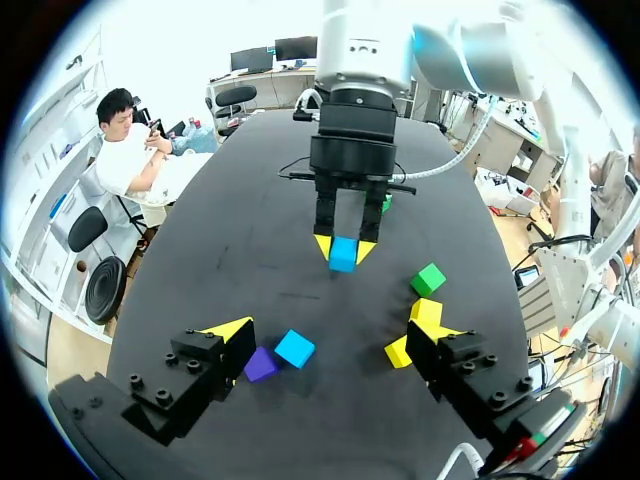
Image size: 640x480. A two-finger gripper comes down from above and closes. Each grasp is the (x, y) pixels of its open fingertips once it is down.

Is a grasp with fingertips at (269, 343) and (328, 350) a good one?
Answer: Yes

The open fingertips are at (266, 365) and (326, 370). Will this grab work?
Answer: No

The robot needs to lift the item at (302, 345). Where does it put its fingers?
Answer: [[278, 338], [318, 364]]

